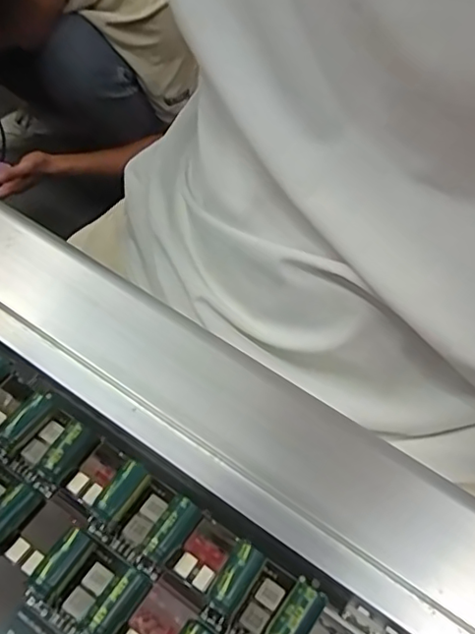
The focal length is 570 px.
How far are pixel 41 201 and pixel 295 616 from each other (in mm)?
1227

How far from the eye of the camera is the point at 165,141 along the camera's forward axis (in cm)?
44.6

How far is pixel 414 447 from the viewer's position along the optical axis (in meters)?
0.348

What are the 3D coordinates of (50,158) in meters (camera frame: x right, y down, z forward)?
(-0.327, -0.276, 1.028)

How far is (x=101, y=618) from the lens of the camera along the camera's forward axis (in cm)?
15.0

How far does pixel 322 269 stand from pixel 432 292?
0.203 feet

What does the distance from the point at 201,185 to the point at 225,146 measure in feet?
0.119

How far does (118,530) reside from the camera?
17.1 centimetres

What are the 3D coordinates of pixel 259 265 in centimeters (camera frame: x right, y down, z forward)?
(1.3, -3.0, 34.1)

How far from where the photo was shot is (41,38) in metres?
0.872

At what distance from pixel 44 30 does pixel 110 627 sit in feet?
2.968

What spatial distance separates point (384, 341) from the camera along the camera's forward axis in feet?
1.069

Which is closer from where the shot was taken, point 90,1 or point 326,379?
point 326,379

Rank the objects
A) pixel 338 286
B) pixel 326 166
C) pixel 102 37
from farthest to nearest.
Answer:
pixel 102 37, pixel 338 286, pixel 326 166

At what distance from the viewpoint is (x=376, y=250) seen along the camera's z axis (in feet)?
0.959

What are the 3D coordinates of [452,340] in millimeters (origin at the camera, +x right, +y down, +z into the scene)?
(105, 12, 280)

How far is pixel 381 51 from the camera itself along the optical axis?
9.33 inches

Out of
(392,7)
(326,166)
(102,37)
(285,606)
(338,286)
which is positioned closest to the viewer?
(285,606)

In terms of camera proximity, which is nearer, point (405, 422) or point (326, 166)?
point (326, 166)

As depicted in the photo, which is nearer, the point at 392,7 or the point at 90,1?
the point at 392,7

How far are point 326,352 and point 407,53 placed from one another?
0.164m

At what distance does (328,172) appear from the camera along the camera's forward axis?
290 millimetres

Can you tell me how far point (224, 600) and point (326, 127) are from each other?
216 millimetres
